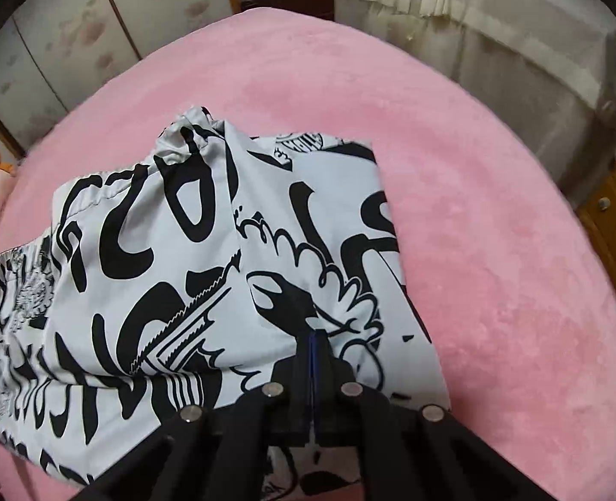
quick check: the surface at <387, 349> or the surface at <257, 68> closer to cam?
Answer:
the surface at <387, 349>
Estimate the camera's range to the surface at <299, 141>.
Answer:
about 203mm
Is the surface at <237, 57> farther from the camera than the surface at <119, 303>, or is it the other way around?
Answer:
the surface at <237, 57>
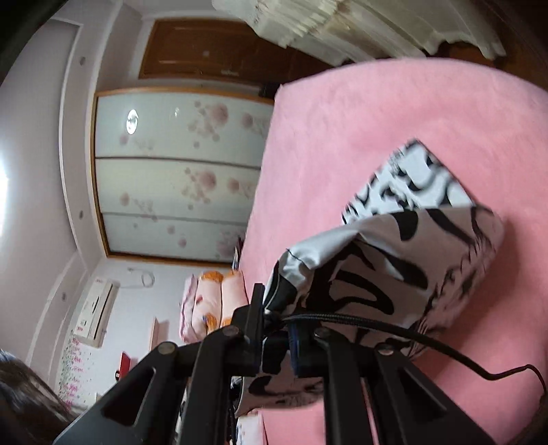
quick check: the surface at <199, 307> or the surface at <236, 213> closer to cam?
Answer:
the surface at <199, 307>
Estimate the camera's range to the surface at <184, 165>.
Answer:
about 2099mm
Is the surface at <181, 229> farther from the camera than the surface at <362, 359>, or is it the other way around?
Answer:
the surface at <181, 229>
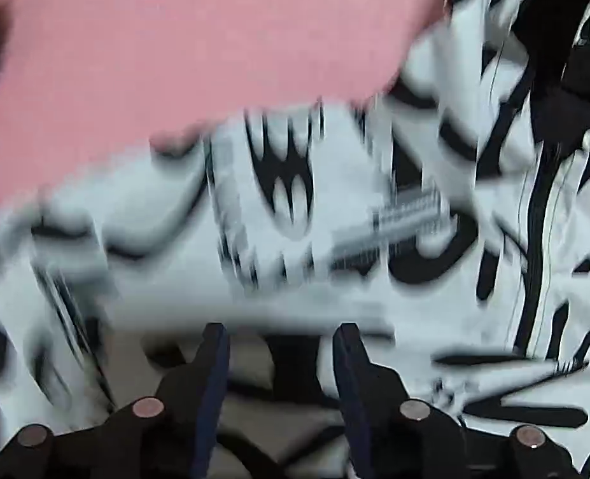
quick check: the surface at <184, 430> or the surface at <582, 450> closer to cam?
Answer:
the surface at <184, 430>
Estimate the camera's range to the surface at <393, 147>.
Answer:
about 211mm
